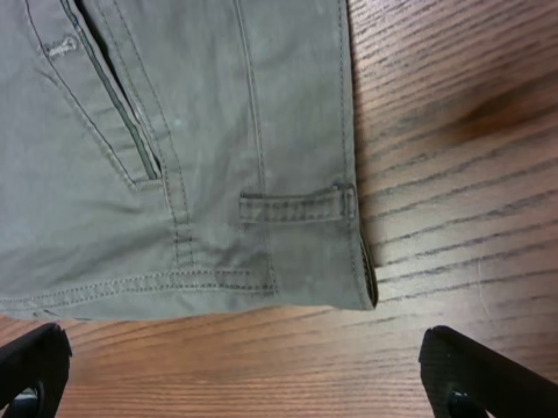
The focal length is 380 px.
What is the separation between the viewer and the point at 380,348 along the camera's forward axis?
0.188m

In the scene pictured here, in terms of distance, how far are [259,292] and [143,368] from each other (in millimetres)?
131

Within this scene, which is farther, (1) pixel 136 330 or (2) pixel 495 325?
(1) pixel 136 330

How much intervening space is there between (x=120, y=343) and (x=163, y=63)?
0.193 m

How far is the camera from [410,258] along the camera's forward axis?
164mm

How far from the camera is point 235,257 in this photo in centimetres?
18.7

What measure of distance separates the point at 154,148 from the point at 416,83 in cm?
11.7

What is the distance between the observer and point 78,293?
229mm

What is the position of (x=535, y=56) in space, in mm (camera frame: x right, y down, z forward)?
(80, -48, 125)

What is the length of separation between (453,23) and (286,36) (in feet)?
0.185

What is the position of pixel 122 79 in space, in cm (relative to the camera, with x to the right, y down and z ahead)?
(-7.3, -6.1, 17.0)

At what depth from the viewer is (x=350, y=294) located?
172mm

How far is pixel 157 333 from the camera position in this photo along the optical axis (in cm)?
23.7

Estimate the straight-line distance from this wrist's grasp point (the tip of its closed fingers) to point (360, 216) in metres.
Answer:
0.087

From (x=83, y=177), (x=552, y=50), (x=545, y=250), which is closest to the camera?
(x=552, y=50)

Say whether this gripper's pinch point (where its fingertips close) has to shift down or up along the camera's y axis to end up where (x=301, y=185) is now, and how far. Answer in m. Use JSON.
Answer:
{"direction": "up", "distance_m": 0.045}

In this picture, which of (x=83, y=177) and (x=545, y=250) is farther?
(x=83, y=177)

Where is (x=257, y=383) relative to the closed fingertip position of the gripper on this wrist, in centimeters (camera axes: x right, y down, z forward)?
(-0.4, 7.1, 13.1)

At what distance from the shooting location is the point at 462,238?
15.4 cm

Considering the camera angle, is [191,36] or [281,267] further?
[281,267]

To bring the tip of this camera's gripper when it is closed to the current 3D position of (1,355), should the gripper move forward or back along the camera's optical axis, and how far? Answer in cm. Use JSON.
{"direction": "back", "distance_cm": 2.7}

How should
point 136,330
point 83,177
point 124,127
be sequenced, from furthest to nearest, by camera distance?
point 136,330 → point 83,177 → point 124,127

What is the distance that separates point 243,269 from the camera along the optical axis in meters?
0.187

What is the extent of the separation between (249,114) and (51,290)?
185 millimetres

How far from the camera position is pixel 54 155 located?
0.201 m

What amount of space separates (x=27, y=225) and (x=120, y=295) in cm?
7.9

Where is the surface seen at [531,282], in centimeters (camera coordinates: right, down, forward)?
(9.7, 2.8, 15.3)
